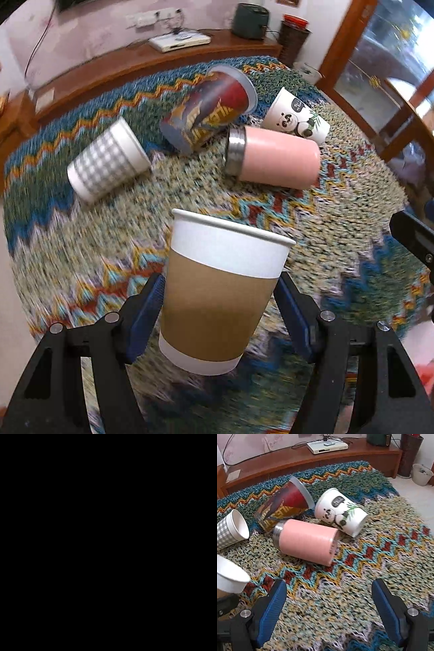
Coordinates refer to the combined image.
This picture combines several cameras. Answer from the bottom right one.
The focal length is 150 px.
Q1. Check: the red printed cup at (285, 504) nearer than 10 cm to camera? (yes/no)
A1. no

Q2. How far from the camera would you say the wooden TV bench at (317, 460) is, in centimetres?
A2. approx. 112.5 cm

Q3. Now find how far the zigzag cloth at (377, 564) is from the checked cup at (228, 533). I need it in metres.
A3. approx. 0.297 m

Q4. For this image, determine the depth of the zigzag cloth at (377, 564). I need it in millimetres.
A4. approx. 269 mm

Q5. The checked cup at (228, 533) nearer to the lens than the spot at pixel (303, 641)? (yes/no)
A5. no

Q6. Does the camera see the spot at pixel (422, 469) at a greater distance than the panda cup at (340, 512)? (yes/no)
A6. yes

